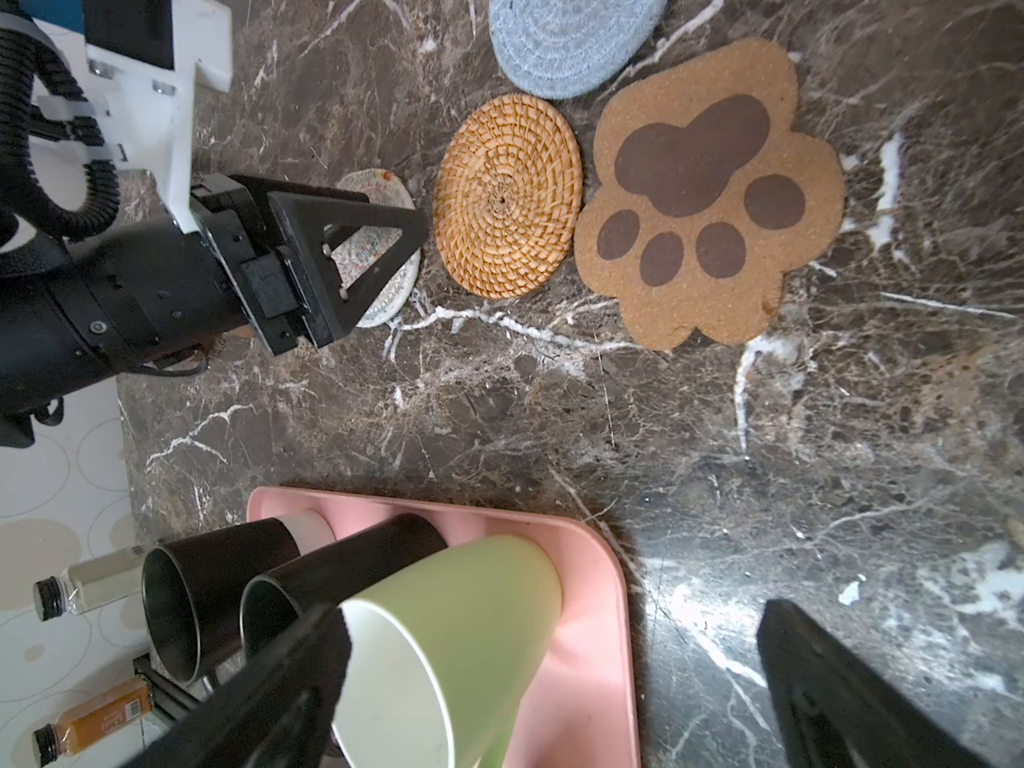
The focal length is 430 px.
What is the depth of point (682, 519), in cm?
21.4
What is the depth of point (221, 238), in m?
0.182
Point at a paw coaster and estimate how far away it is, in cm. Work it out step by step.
Position in the image: (706, 187)
Edge pixels: (642, 80), (764, 328)
Span in the image = sqrt((764 - 642)**2 + (328 - 80)**2) = 276 px
True span ~ 12.4 cm
Distance from the camera = focal length * true span / span in the image = 430 * 12.4 / 276 = 19.3 cm
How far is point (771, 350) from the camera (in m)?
0.190
